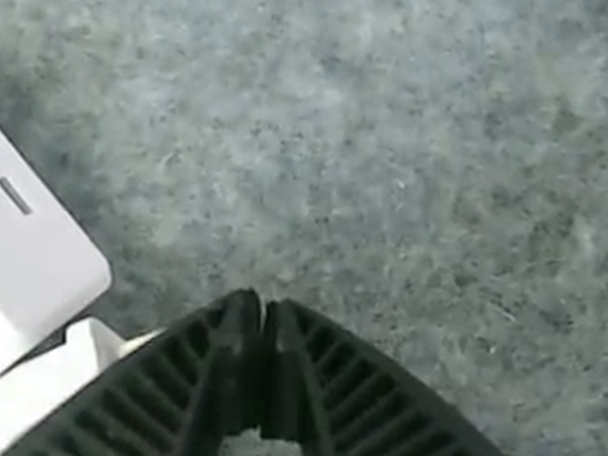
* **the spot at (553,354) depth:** 15.8 centimetres.
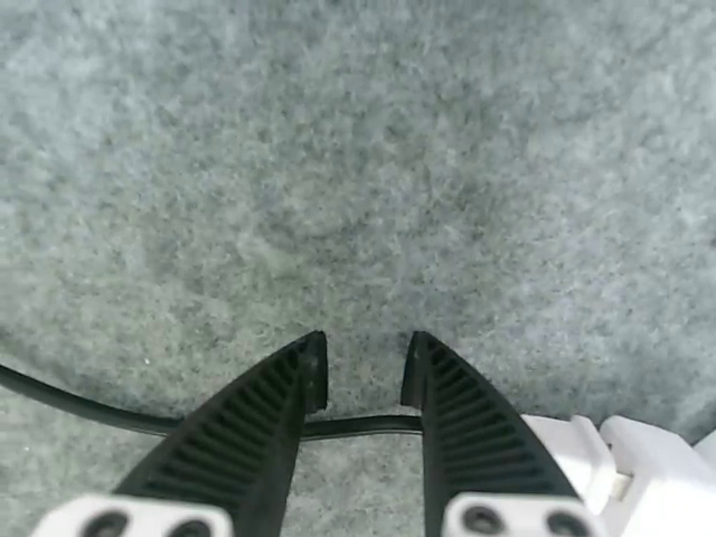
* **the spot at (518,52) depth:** 11.1 centimetres.
